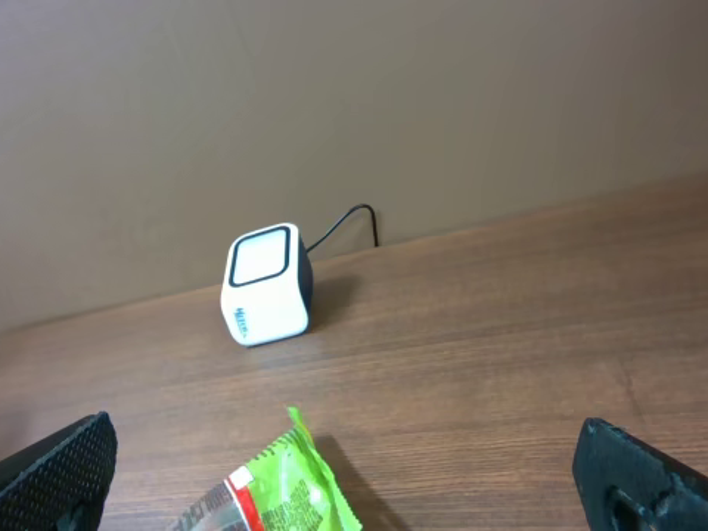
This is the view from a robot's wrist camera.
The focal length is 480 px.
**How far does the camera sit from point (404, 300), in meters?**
0.497

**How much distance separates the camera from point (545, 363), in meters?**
0.355

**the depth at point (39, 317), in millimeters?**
807

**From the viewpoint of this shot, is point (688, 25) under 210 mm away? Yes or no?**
no

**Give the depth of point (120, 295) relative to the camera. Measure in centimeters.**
75.4

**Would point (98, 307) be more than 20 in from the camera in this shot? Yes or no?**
yes

